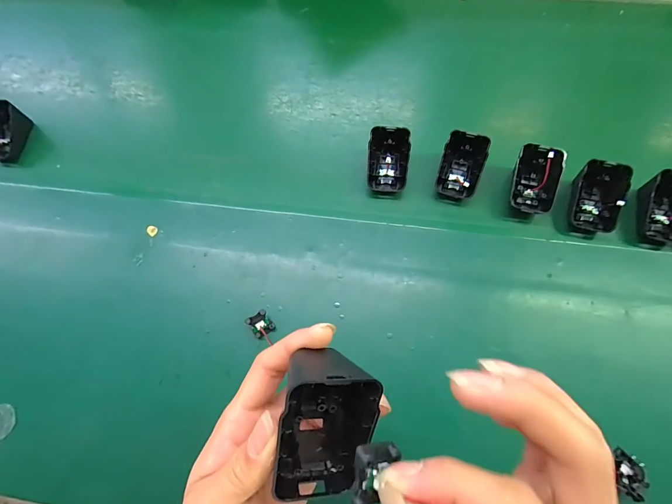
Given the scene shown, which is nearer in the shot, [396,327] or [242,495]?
[242,495]

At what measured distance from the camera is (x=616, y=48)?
2.328 ft

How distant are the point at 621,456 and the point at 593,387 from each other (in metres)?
0.055

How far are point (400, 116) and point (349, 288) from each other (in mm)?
234

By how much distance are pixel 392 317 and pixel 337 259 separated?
3.17 inches

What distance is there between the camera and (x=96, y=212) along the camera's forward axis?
38.7 centimetres

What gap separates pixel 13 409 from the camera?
32.3cm

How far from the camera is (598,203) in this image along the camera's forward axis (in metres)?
0.361

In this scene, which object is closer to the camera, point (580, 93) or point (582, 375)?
point (582, 375)

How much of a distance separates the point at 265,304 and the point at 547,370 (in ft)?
0.888

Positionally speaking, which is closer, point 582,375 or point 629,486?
point 629,486

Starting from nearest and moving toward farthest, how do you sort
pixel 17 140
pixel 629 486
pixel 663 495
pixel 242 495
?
pixel 242 495 < pixel 629 486 < pixel 663 495 < pixel 17 140

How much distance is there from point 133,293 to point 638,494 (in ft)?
1.549

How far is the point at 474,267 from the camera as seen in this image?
0.347 metres

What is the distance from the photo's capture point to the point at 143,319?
35.0 centimetres

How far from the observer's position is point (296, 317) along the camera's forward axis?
0.340 metres

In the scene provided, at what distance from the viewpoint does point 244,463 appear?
0.164 m

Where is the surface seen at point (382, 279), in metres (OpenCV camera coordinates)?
(0.046, 0.028, 0.344)

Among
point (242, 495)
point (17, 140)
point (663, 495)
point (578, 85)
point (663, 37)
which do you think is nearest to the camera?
point (242, 495)

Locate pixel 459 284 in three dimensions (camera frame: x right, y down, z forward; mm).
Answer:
(122, 32, 341)

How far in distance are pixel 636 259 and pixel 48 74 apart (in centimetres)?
76.6

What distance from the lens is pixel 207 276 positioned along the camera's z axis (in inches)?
14.07

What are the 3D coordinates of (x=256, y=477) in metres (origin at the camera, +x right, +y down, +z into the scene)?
(-0.037, 0.106, 0.162)
